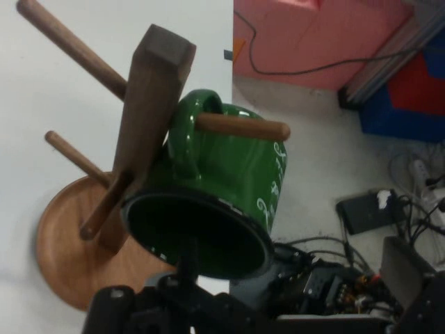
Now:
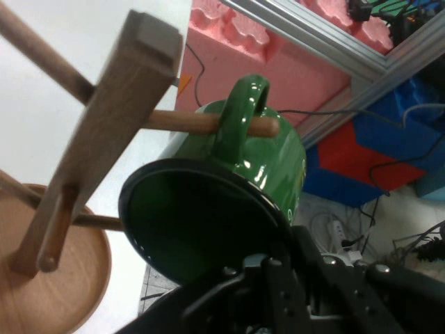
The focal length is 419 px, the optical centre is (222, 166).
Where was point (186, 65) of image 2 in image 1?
[237, 28]
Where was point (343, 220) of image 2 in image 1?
[425, 159]
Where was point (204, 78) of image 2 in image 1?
[257, 38]
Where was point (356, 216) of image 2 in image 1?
[438, 151]
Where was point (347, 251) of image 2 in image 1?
[432, 190]
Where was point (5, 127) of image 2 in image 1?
[87, 128]
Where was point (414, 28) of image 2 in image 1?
out of view
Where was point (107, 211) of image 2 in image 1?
hidden
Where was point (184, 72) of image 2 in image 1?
[237, 38]
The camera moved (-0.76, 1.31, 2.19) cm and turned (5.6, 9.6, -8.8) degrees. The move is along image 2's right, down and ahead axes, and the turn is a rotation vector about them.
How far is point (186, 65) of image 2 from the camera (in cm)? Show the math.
In image 1: (237, 28)
Lens distortion: small
Corrected for the turn = (237, 28) rotated by (-5.6, -9.6, 8.8) degrees = (185, 70)
Disparity in y = 70 - 65 = 5 px, too small to triangulate
Depth ≈ 118.8 cm
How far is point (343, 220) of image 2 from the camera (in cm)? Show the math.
In image 1: (425, 159)
Lens distortion: small
Corrected for the turn = (425, 159) rotated by (-5.6, -9.6, 8.8) degrees = (341, 223)
Disparity in y = 223 - 220 = 3 px, too small to triangulate
Depth ≈ 156.5 cm
